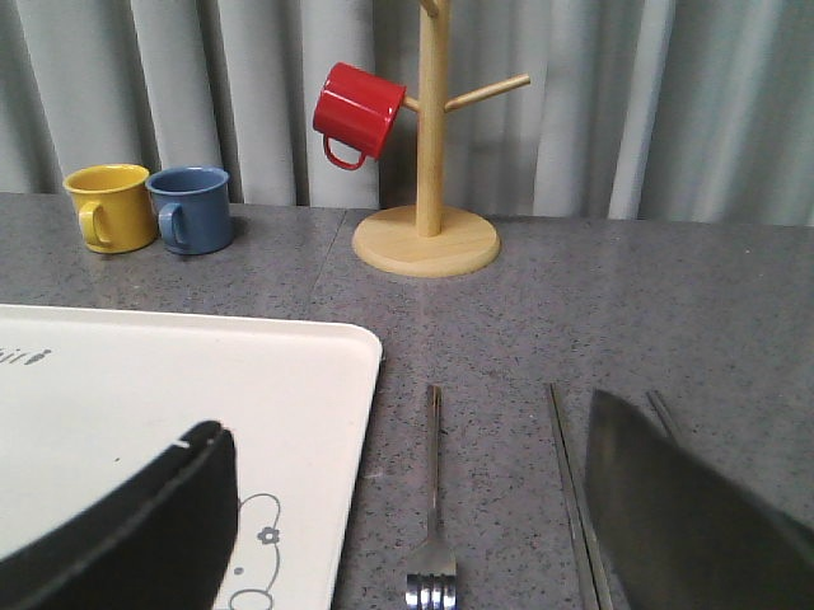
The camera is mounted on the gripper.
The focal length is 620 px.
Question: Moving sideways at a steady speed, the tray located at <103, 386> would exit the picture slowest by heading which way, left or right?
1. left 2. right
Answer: 2.

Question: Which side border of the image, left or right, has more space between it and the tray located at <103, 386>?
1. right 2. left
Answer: 1.

